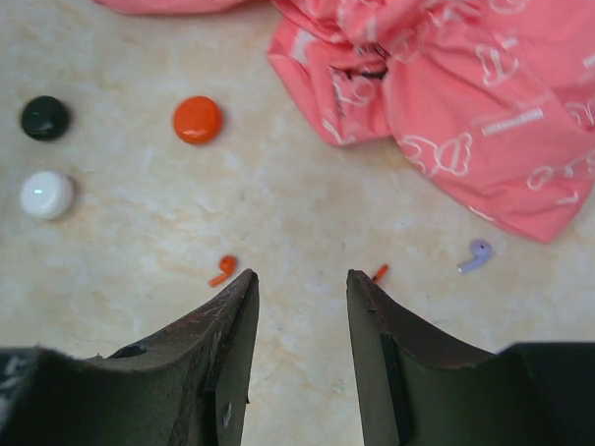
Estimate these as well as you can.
1. Do the gripper's fingertips sit more than 50cm away from the pink cloth at (497, 83), measured in a straight line? Write 1 for yes and 0 for no.
0
2. Keeping the gripper fixed, which way in the image must the lavender earbud be moved to line up with it: left or right?
left
